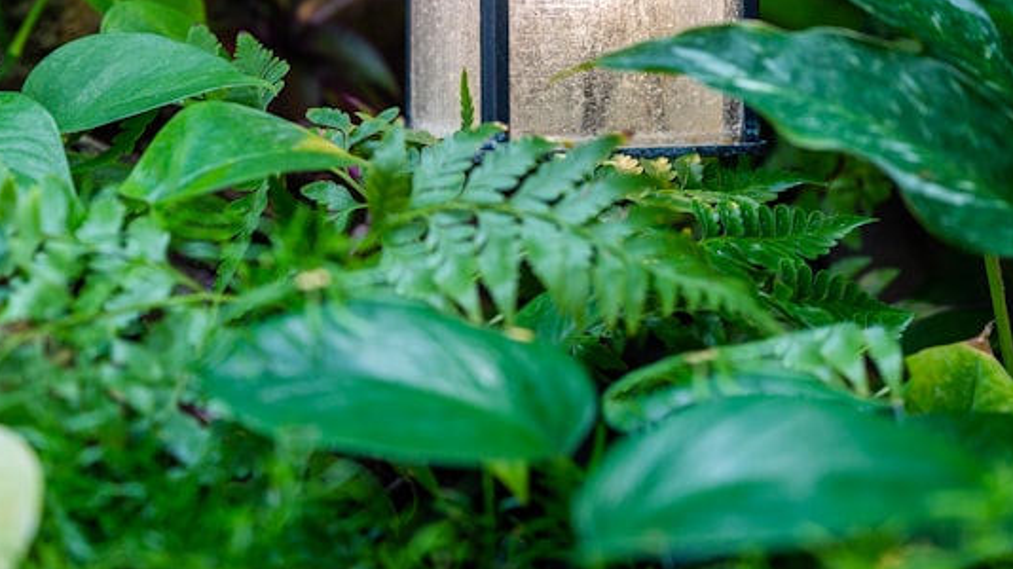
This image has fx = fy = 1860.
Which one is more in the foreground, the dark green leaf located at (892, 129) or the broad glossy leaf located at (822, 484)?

The broad glossy leaf

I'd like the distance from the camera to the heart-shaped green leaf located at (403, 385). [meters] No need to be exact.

0.61 m

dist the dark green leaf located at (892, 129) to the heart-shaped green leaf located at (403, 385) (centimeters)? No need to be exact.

21 cm

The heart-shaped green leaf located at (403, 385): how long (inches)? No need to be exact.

5 in

